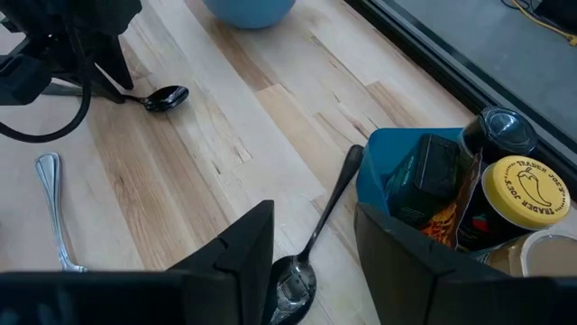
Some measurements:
Determine the axial distance between the fingertips and the yellow-lidded jar at column 519, row 203. Use a full sentence. The approach depth from the fingertips to the yellow-lidded jar at column 519, row 203 is about 6.6 cm.
Determine the axial distance between the fingertips and the black spoon at column 291, row 290. Use a full sentence. The approach depth from the fingertips to the black spoon at column 291, row 290 is about 7.9 cm.
For the black spoon at column 291, row 290, what's the left/right correction for the gripper? Use a full sentence. The lateral move that lines the hand up with the black spoon at column 291, row 290 is 0.8 cm left.
In this picture, the yellow-lidded jar at column 519, row 203 is left of the gripper or right? Use a full sentence. Relative to the end effector, the yellow-lidded jar at column 519, row 203 falls on the right.
As viewed from the wrist camera, by how much is the black spoon at column 291, row 290 above or below the gripper's line? Use a full sentence. On the wrist cam picture, the black spoon at column 291, row 290 is away from where the fingers aim, vertically, by 11.2 cm down.
